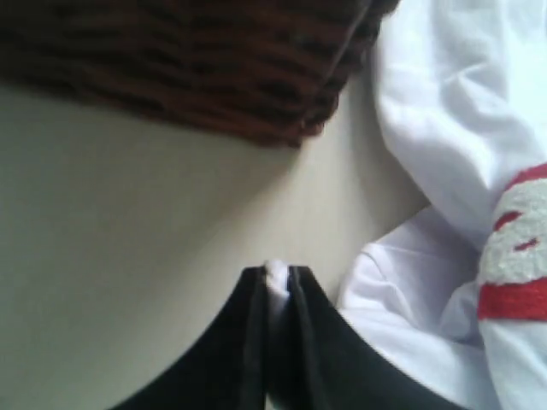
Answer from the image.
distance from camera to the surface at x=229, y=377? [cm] 6.7 centimeters
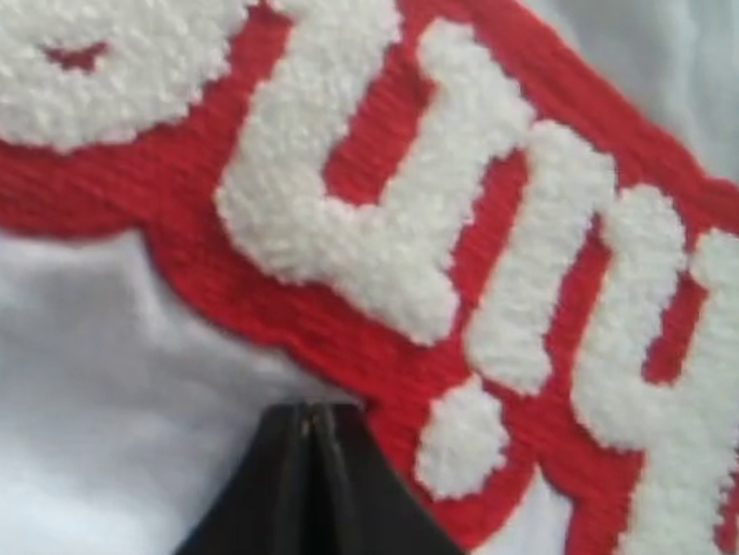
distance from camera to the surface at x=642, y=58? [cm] 15.6 centimeters
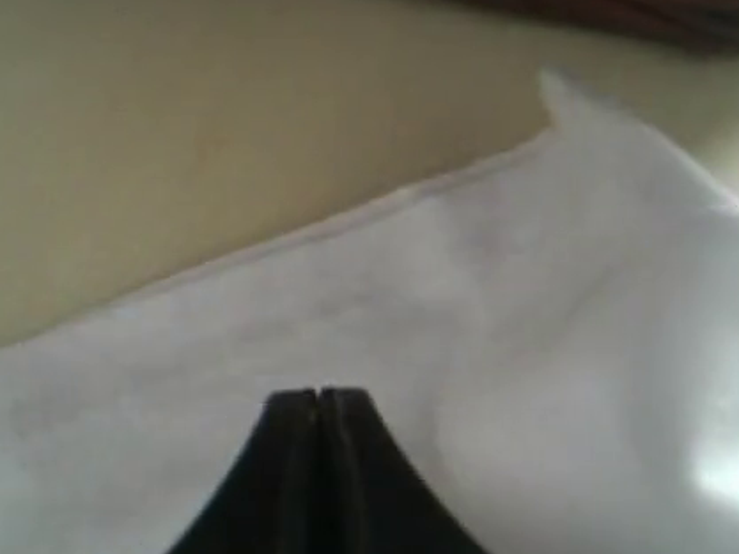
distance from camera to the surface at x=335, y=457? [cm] 9.7 centimeters
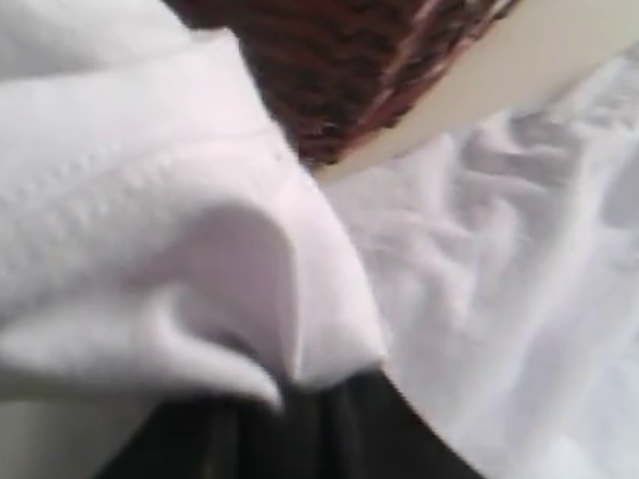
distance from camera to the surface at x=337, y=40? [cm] 30.4 centimeters
